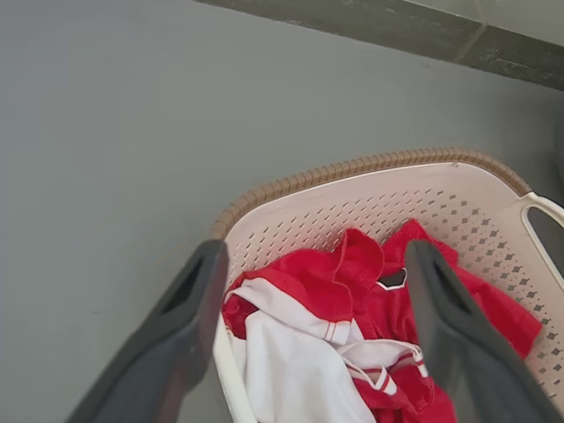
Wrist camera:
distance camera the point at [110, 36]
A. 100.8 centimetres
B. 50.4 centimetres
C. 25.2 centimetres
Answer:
B
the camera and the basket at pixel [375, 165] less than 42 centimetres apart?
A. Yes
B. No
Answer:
A
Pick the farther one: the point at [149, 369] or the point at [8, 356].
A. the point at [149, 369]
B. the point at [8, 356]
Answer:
B
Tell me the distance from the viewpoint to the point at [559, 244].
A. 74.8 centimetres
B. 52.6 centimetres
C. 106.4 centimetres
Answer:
B
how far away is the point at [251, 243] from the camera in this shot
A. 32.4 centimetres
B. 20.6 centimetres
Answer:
A
